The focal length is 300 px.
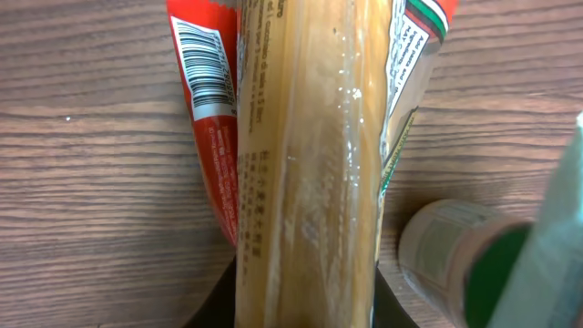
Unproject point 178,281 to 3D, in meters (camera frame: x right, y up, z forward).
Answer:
(-0.068, -0.069, 0.174)

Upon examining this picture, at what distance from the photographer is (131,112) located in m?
0.162

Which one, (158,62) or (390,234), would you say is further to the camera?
(390,234)

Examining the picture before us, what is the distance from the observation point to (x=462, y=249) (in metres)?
0.142

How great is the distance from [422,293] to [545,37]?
18.8 cm

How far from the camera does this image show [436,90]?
0.188m

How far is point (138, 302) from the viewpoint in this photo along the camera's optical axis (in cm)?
17.2

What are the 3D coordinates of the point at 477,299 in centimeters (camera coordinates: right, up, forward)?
(7.8, -5.7, 12.4)

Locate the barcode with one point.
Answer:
(205, 67)

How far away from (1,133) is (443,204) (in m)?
0.249

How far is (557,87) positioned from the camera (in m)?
0.201

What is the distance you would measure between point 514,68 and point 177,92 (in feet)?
0.708

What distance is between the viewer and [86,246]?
165 millimetres

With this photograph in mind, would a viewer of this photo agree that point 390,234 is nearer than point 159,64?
No

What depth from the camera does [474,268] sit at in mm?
130

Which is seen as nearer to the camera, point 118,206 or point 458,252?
point 458,252

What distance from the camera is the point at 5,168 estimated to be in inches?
6.11

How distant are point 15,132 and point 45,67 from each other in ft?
0.123
